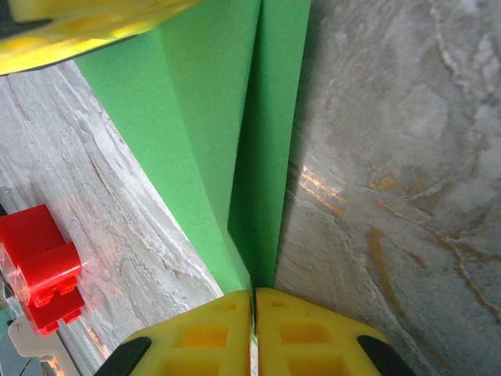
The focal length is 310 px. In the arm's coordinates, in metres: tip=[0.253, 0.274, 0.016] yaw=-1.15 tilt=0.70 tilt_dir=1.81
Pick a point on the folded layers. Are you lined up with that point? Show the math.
Folded layers: at (235, 141)
Where the gripper would land, going straight down: (261, 298)
Offset right in the image ≈ -0.004 m
Offset up in the image ≈ 0.050 m
Image right, in the arm's axes = (cos(yaw), sin(yaw)) = (cos(-1.15), sin(-1.15)) = (0.408, -0.913)
Image up, in the arm's axes = (-sin(yaw), cos(yaw)) = (0.913, 0.408)
Move = offset right × image right + offset up × image up = -0.004 × (0.408, -0.913) + 0.050 × (0.913, 0.408) = (0.044, 0.024) m
New position = tip + move = (0.253, 0.274) + (0.044, 0.024) = (0.297, 0.298) m
Length of the move = √(0.044² + 0.024²) = 0.050 m
Lined up (within 0.02 m)? 0.050 ≥ 0.02, so no
